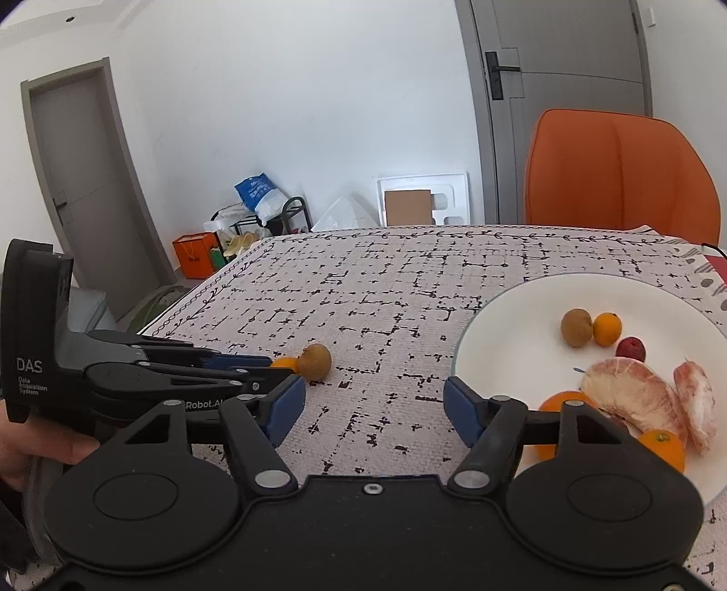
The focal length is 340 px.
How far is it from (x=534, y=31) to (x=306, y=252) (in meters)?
1.467

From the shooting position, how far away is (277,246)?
525 millimetres

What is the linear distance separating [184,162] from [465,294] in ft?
8.072

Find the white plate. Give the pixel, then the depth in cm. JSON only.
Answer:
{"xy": [500, 337], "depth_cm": 21.9}

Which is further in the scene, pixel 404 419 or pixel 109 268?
pixel 109 268

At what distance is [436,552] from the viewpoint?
0.040 meters

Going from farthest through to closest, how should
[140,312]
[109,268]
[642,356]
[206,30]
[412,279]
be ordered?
[140,312], [109,268], [206,30], [412,279], [642,356]

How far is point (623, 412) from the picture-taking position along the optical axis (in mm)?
150

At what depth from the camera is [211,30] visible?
4.636 ft

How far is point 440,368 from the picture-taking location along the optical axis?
237mm

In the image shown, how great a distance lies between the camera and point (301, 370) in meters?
0.247

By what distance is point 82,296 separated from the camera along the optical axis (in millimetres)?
1211

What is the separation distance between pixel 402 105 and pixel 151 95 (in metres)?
1.922

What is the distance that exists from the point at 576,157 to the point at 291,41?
162.6 cm

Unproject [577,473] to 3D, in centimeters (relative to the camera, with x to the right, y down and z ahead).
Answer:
(4.0, 3.4, 5.1)

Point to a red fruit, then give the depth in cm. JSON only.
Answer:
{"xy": [631, 349], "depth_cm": 17.7}

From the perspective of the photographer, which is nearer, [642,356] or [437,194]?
[642,356]

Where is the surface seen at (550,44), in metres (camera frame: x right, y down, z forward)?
(0.775, -1.121, 1.015)

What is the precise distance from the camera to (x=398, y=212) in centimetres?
169.6
